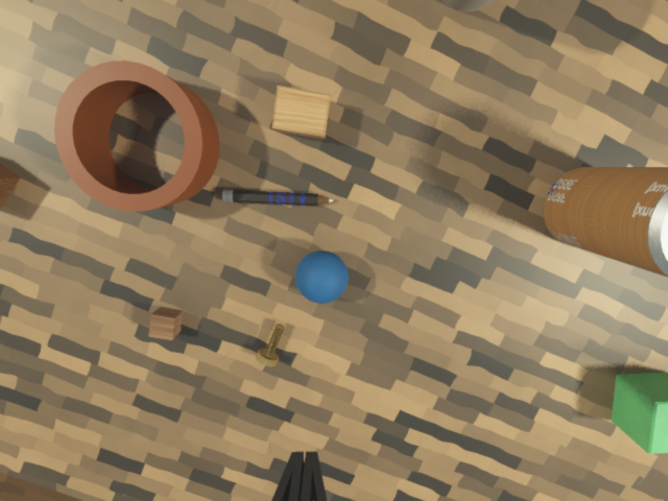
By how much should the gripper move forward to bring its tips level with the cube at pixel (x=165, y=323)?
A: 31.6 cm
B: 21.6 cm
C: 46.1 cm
B

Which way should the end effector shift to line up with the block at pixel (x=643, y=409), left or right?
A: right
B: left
A

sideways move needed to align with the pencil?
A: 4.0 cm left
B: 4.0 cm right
A

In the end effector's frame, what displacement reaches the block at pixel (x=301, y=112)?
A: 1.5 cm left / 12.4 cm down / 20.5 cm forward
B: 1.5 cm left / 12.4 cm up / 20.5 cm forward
B

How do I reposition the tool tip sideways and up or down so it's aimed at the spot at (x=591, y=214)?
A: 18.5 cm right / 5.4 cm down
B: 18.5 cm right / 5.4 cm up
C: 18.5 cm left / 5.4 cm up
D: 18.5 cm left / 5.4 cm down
B

